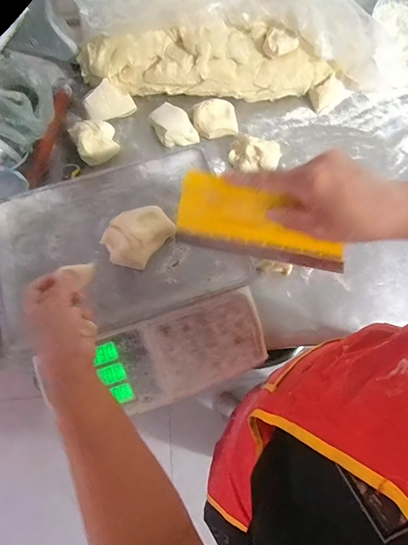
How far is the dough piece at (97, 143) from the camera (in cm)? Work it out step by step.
Edge pixels: (85, 119), (106, 162)
Physical size ≈ 8.9 cm
Apparent size = √((106 - 85)² + (162 - 119)²) = 48 px
Focal length ≈ 350 px
Distance from the camera = focal length · physical size / apparent size = 350 · 8.9 / 48 = 64.9 cm
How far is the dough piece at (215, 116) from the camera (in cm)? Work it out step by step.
Edge pixels: (192, 119), (236, 119)
Physical size ≈ 8.5 cm
Apparent size = 236 - 192 = 44 px
Distance from the camera = focal length · physical size / apparent size = 350 · 8.5 / 44 = 67.6 cm
